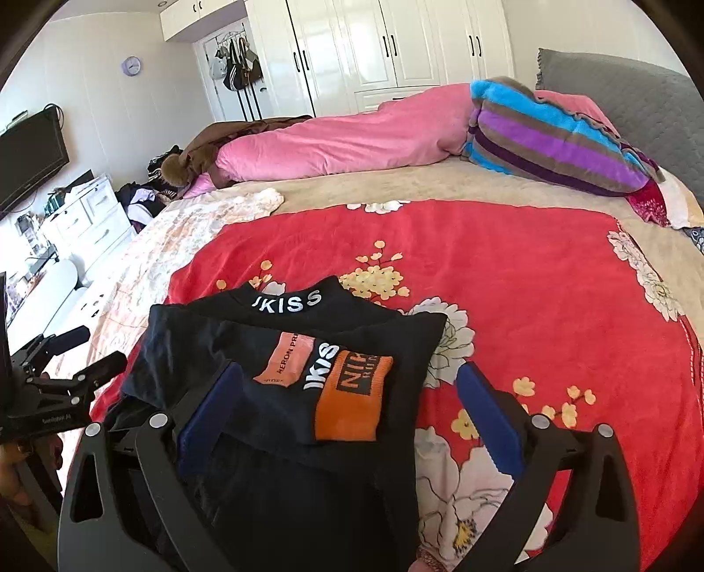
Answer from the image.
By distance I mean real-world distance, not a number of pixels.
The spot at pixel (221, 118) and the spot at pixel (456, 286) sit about three hundred fifty-seven centimetres from each other.
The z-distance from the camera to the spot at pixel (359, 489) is sixteen centimetres.
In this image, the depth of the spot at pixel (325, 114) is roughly two hundred fourteen centimetres.
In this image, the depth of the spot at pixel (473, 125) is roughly fifty-six centimetres.
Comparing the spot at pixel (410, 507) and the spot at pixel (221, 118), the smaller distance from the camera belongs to the spot at pixel (410, 507).
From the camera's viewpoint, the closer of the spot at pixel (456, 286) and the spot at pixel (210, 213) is the spot at pixel (456, 286).
